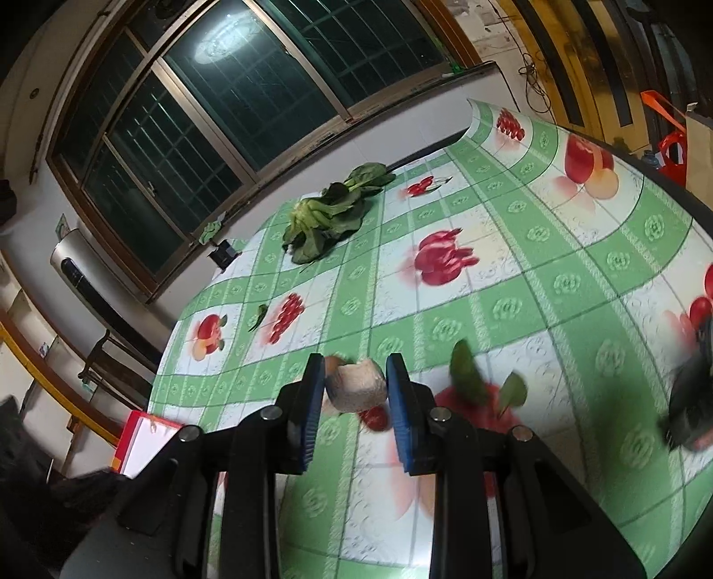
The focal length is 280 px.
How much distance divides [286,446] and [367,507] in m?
0.102

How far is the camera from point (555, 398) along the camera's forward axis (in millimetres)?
111

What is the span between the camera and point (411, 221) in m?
0.340

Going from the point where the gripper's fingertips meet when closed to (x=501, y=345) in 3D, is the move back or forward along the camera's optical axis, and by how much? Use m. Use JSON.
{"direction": "forward", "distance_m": 0.027}

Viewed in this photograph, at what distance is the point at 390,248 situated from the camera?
0.323 meters

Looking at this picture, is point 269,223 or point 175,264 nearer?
point 269,223

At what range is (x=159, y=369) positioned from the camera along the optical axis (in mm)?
433

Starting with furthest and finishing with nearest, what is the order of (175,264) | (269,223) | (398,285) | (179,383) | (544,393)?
(175,264) > (269,223) > (179,383) > (398,285) > (544,393)

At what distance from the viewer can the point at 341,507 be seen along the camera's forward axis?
5.29 inches

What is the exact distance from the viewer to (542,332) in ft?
0.467

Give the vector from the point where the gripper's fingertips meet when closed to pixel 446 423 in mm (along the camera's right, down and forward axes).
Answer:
(27, 3, -55)

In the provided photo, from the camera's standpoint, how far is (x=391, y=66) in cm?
101.2

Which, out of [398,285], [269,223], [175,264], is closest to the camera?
[398,285]

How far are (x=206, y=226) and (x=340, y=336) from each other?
145.4 centimetres

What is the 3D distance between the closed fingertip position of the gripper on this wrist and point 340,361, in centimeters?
9.1

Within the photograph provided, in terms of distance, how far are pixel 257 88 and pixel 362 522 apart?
1.623 m

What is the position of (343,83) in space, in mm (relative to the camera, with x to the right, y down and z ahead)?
(-49, -1056, 1080)

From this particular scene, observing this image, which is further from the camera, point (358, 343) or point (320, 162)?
point (320, 162)

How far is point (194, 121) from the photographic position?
1.081 meters

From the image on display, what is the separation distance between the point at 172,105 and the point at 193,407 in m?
1.719

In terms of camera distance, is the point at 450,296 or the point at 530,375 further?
the point at 450,296

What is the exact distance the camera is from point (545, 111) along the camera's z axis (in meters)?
0.851

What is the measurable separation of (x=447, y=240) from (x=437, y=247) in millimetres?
14

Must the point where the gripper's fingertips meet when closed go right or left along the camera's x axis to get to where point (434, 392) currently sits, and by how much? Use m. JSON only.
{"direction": "right", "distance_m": 0.051}

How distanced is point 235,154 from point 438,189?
128.6 cm

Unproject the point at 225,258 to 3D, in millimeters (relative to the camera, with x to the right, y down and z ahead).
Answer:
(-287, -77, 567)

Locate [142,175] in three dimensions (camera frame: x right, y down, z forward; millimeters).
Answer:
(-1368, -766, 1259)
